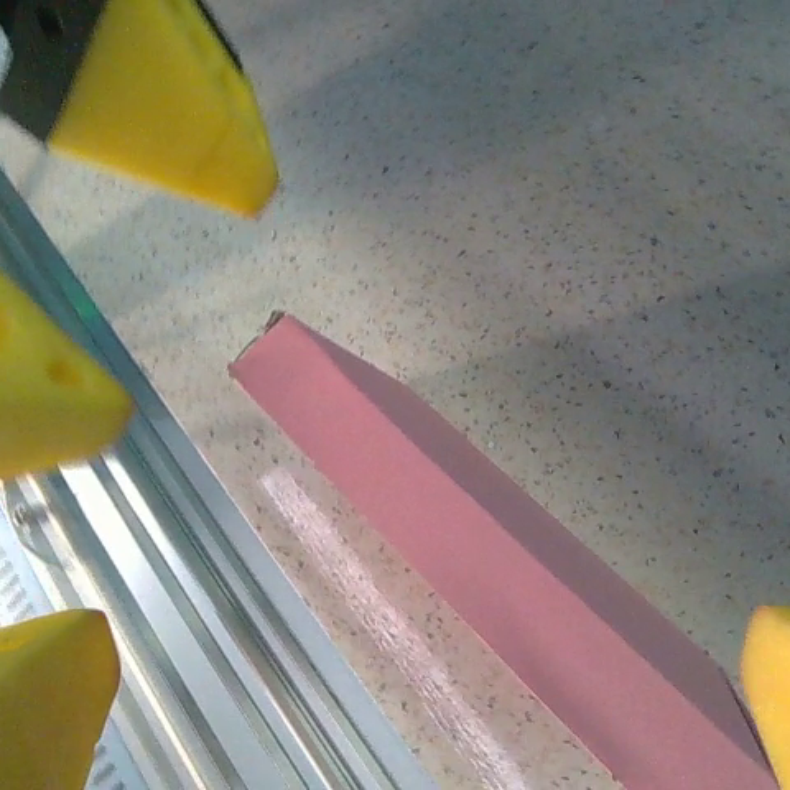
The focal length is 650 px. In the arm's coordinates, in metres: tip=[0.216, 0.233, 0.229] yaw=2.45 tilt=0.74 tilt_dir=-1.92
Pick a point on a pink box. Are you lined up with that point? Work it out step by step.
Pink box: at (654, 708)
Where the gripper would land if lowered straight down: (520, 598)
Offset right in the image ≈ 0.032 m
Offset up in the image ≈ -0.026 m
Image right, in the arm's axes = (cos(yaw), sin(yaw)) = (cos(2.45), sin(2.45)) = (-0.770, 0.638)
Image up, in the arm's axes = (-sin(yaw), cos(yaw)) = (-0.638, -0.770)
Move = offset right · image right + offset up · image up = 0.032 · (-0.770, 0.638) + (-0.026) · (-0.638, -0.770) = (-0.008, 0.040) m
Target = tip + move = (0.216, 0.233) + (-0.008, 0.040) = (0.208, 0.273) m
Distance to move = √((-0.008)² + 0.040²) = 0.041 m
Lined up (within 0.02 m)? 0.041 ≥ 0.02, so no
